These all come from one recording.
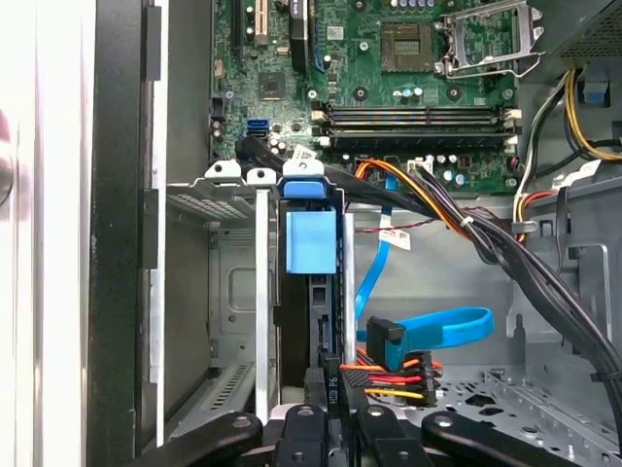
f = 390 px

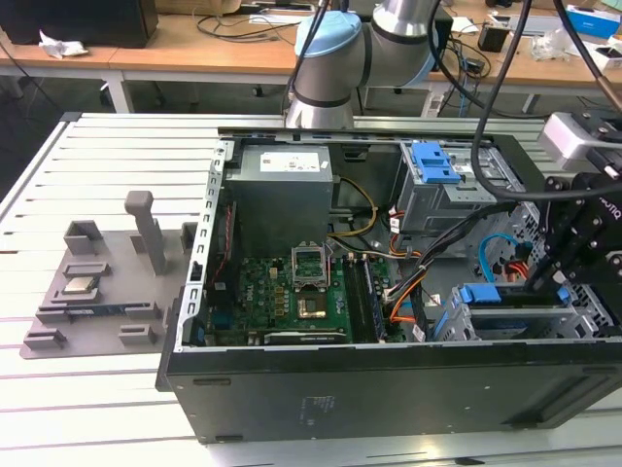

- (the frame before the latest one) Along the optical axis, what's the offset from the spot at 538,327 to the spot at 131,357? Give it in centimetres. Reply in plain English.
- My estimate is -11.2 cm.
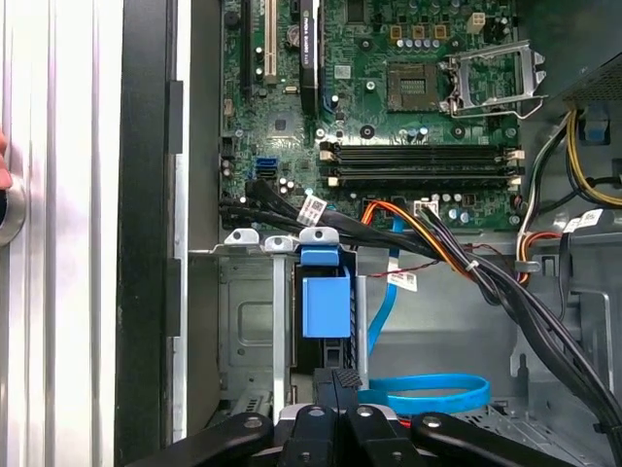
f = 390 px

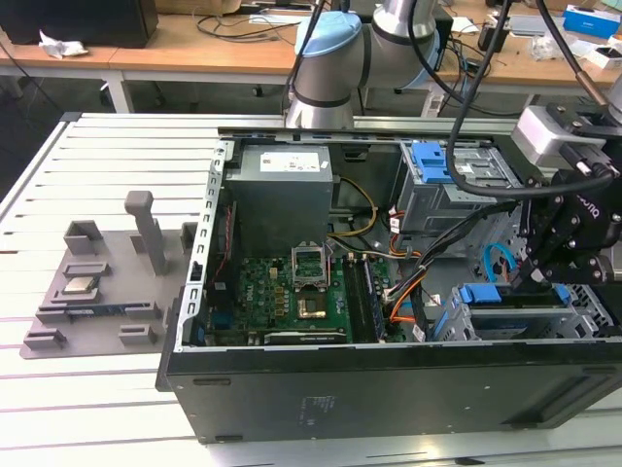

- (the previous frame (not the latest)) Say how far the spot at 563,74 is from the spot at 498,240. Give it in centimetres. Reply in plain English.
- Straight line: 12.9 cm.
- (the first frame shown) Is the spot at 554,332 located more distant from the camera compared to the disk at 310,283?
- Yes
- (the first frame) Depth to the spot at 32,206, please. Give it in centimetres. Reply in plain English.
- Around 32.6 cm.
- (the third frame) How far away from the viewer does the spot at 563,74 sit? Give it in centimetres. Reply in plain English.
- Depth: 27.1 cm.
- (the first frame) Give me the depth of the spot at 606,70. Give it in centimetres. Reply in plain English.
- It's 30.0 cm away.
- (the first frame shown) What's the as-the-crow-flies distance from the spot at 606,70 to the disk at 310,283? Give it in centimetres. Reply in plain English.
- I get 30.9 cm.
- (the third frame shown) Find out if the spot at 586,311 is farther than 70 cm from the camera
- No
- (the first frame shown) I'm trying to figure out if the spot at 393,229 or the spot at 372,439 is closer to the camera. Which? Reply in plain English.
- I'd say the spot at 372,439.
